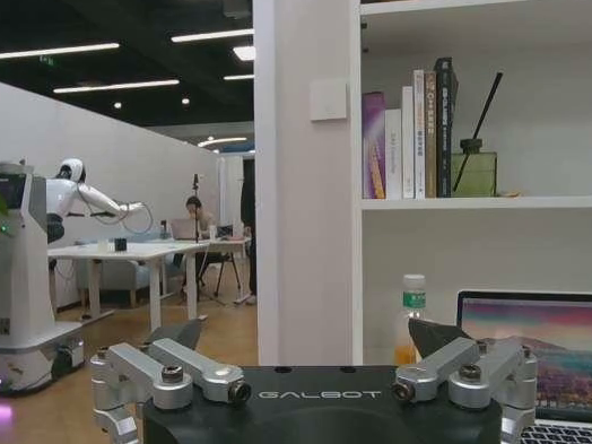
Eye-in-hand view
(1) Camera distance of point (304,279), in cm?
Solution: 107.9 cm
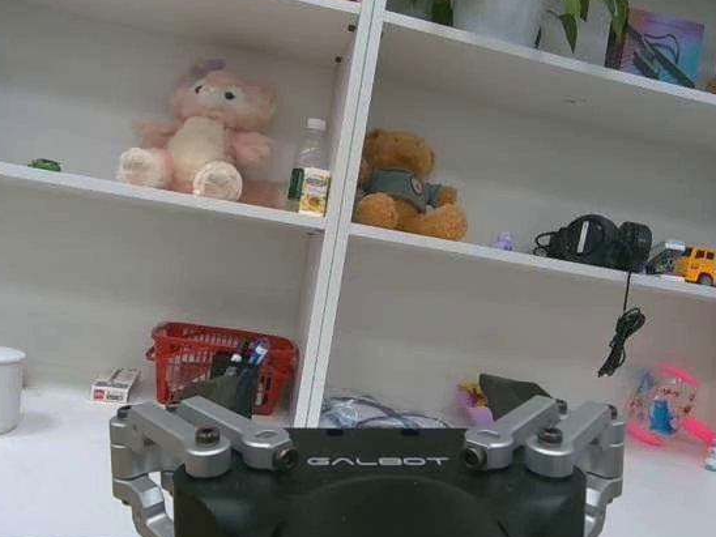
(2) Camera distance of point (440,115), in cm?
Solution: 107.8 cm
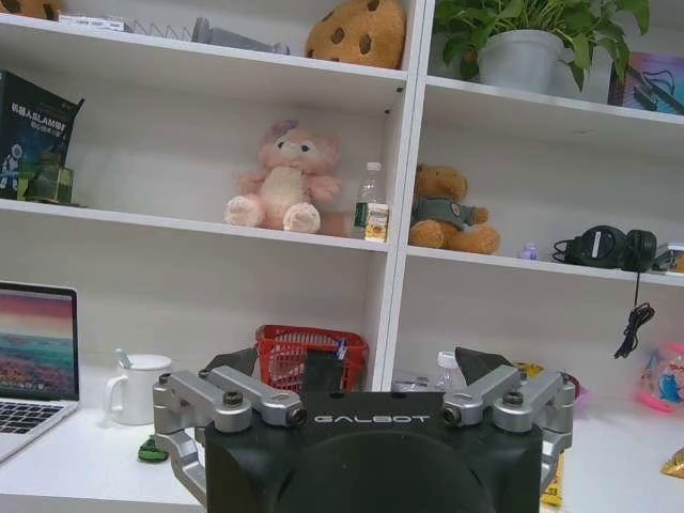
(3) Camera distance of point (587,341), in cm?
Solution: 113.1 cm
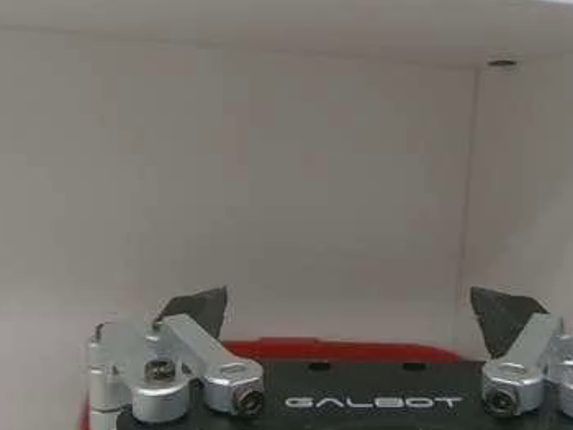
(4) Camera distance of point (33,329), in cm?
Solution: 45.8 cm
